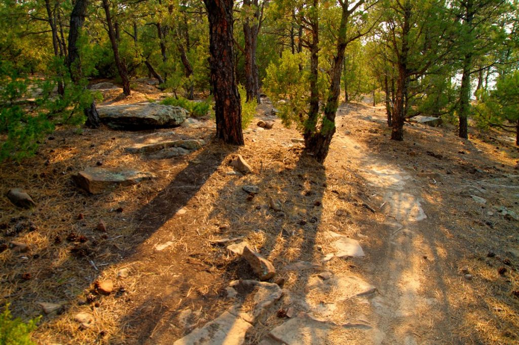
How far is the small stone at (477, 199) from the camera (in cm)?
643.4
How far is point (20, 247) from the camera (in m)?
3.225
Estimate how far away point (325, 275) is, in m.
3.611
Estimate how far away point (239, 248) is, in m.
3.748
